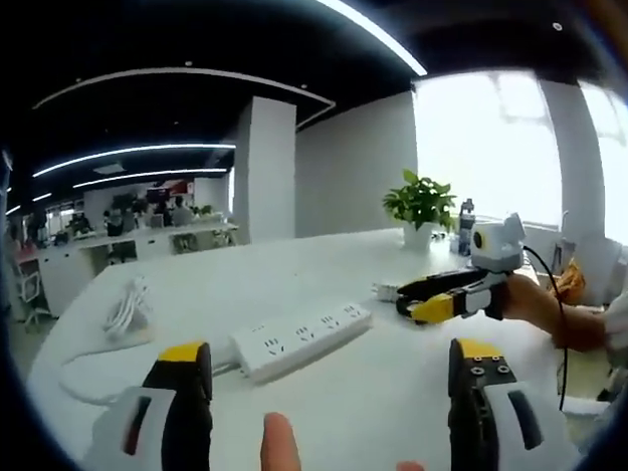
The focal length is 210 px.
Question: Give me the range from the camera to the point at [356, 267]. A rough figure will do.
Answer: About 0.64 m

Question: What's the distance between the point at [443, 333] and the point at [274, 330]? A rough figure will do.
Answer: About 0.26 m

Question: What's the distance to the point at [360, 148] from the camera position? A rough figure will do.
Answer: About 2.88 m

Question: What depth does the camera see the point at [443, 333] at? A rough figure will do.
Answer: About 0.26 m

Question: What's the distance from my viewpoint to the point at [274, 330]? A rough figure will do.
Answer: About 0.25 m

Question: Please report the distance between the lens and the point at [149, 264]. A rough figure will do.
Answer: About 0.66 m

